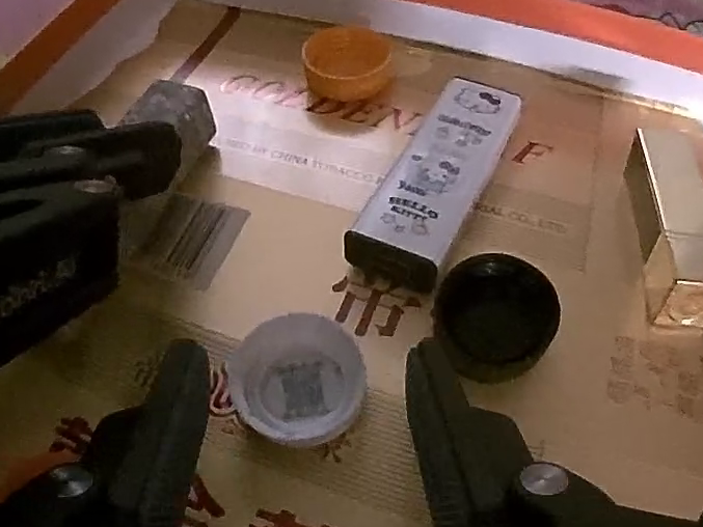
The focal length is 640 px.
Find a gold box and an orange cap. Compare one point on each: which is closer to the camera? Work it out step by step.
Gold box: at (678, 240), depth ≈ 14.4 cm
Orange cap: at (348, 63), depth ≈ 21.6 cm
Compare the depths: 14.4 < 21.6
Closer to the camera: gold box
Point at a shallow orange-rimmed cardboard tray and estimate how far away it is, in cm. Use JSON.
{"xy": [533, 5], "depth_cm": 20.3}
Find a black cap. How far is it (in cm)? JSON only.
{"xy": [496, 317], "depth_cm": 14.4}
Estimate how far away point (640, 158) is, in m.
0.17
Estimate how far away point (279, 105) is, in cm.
21.5
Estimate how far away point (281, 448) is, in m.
0.14
